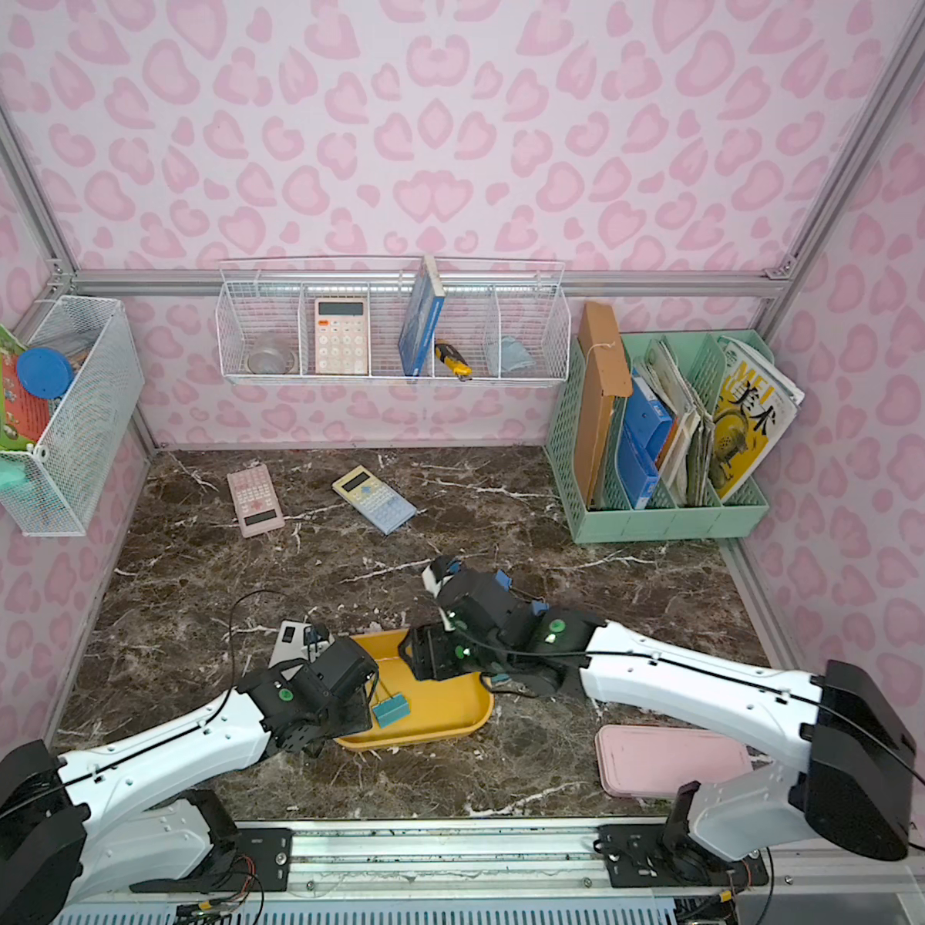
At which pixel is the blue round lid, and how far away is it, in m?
(46, 374), 0.764 m
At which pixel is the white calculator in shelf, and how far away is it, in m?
(339, 325), 0.955 m
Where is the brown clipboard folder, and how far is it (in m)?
(606, 378), 0.851 m
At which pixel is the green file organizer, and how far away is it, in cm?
(659, 435), 97.7 cm
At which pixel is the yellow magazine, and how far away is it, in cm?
(758, 401), 98.8 cm
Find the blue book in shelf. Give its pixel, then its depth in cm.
(421, 323), 89.6 cm
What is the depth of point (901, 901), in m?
0.718
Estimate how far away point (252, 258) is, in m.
0.957
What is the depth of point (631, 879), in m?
0.729
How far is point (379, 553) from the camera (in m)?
1.061
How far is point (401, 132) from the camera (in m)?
0.829
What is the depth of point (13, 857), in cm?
40.7
